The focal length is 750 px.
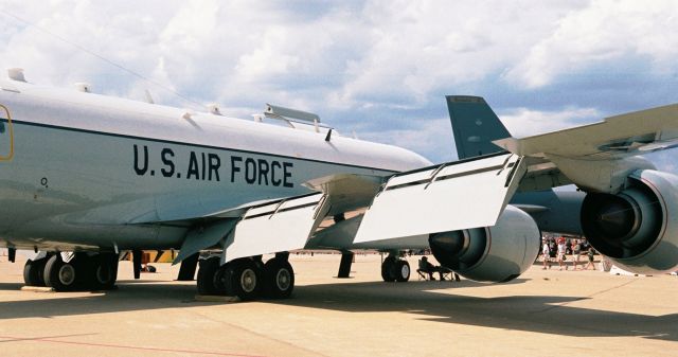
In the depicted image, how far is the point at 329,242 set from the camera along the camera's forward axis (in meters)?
15.6

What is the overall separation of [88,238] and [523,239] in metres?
7.87

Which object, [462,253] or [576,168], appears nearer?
[576,168]

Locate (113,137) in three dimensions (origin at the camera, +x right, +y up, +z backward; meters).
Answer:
(-4.15, 0.76, -13.90)

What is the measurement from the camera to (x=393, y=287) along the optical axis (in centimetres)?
2105

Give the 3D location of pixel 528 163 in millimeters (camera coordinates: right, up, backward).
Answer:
(2418, 190, -9633)

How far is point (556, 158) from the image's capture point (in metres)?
9.70

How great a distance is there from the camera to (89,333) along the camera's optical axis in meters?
9.47

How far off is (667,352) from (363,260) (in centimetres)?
4664

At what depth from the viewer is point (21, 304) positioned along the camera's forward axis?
13.5 metres

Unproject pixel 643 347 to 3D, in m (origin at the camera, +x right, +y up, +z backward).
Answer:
(3.65, -2.03, -9.02)

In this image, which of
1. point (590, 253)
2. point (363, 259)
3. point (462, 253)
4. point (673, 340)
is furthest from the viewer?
point (363, 259)

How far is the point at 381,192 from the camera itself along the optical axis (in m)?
11.3

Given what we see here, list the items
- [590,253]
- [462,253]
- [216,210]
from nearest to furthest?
[462,253]
[216,210]
[590,253]

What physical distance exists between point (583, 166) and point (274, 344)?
4730 millimetres

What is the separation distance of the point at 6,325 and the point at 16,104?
4.12 m

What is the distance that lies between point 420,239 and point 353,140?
3.51 meters

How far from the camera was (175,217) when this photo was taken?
14.8 metres

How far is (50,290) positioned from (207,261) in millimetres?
4683

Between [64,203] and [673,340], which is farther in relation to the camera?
[64,203]

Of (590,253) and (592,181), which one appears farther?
(590,253)

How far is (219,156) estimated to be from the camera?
618 inches

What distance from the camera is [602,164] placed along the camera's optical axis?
10.3m
